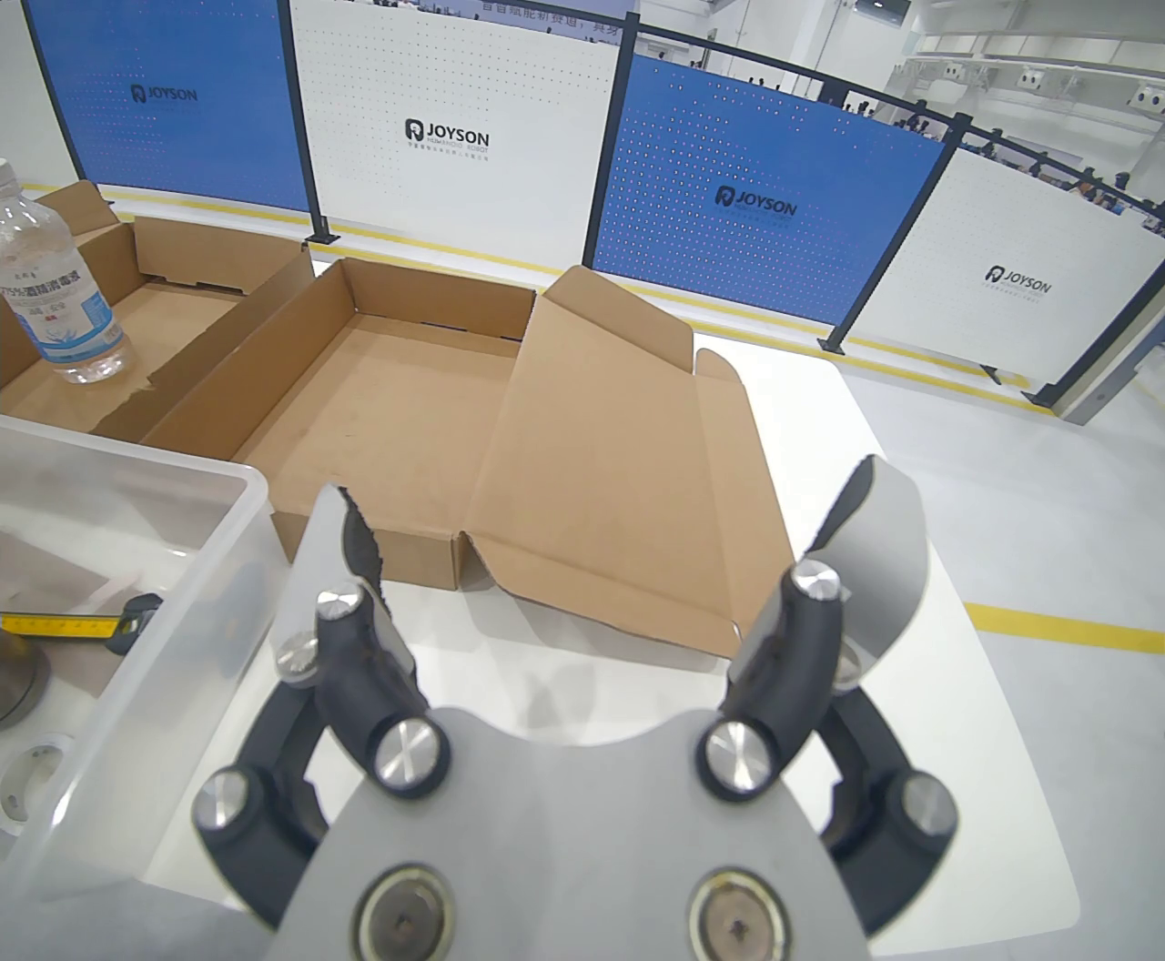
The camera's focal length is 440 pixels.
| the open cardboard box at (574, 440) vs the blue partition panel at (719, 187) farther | blue partition panel |
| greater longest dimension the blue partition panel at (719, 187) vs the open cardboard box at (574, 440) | blue partition panel |
